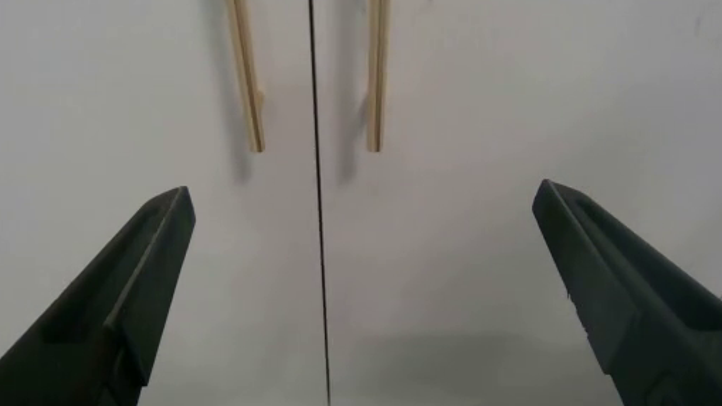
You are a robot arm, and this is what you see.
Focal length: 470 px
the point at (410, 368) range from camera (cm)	53
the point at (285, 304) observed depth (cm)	43
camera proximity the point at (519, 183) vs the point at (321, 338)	point at (519, 183)
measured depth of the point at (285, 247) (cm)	39
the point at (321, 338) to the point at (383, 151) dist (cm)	24
